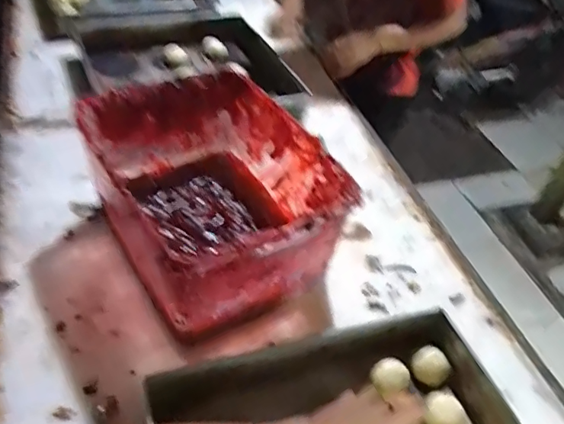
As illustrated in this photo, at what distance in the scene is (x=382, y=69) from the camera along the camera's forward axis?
1.280m

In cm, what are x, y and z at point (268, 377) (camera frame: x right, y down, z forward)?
(-1.8, 22.3, 68.2)

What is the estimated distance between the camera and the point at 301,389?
705mm

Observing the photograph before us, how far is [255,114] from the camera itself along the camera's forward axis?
820mm

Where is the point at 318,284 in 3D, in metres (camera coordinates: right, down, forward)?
(0.055, 0.111, 0.774)

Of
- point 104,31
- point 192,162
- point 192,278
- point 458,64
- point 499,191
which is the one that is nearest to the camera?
point 192,278

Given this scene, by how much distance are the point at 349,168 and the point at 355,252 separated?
224mm

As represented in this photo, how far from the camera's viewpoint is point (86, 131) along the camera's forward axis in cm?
76.4

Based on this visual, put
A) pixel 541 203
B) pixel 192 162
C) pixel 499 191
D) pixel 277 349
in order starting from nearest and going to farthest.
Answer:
pixel 277 349 < pixel 192 162 < pixel 541 203 < pixel 499 191

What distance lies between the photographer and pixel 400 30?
3.936 ft

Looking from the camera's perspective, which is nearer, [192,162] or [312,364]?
[312,364]

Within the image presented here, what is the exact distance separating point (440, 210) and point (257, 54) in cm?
126.1

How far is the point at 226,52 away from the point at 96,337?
0.846 metres

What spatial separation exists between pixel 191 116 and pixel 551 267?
172.1cm

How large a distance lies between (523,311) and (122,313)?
177.9cm

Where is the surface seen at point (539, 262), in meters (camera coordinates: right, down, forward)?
(1.024, 0.202, 2.017)

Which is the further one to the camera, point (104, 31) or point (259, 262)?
point (104, 31)

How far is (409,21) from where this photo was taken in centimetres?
123.9

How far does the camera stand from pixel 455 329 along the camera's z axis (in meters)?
0.710

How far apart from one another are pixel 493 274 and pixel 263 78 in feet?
4.336

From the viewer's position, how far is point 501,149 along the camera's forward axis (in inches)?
107.71

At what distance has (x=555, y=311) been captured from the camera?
199.3cm

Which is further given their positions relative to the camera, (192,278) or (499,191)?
(499,191)
